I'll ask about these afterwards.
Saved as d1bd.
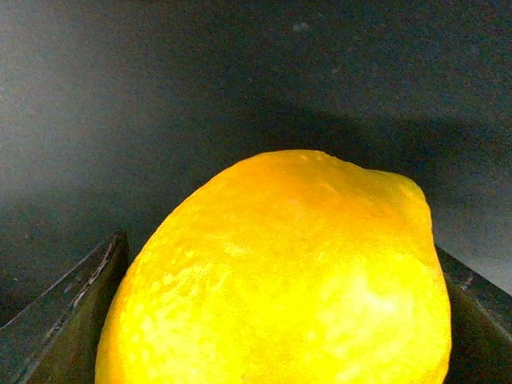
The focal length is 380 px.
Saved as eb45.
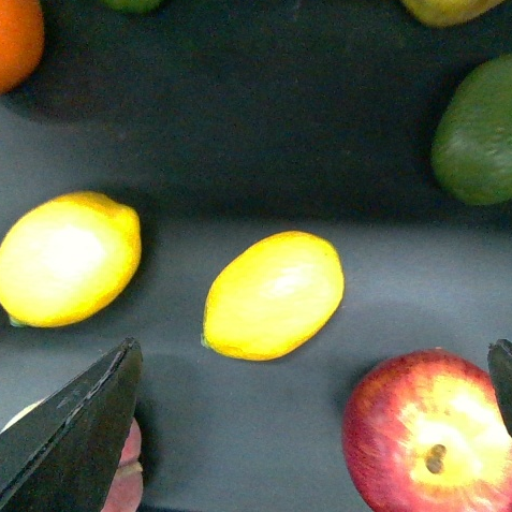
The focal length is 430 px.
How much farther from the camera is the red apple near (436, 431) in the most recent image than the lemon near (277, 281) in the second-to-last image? 0.110 metres
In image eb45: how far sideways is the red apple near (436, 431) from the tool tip right by 0.056 metres
